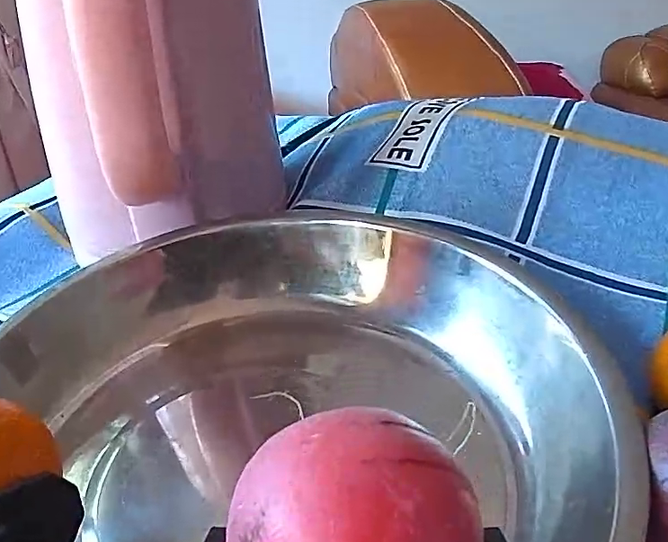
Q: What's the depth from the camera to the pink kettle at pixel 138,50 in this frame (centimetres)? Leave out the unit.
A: 18.0
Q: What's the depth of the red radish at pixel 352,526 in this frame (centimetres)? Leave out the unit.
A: 7.9
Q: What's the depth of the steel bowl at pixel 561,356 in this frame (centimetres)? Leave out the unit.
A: 15.9
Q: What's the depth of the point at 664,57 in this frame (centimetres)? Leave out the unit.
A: 192.4
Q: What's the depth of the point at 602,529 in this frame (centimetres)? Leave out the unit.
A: 10.4
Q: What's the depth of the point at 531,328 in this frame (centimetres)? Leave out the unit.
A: 17.3
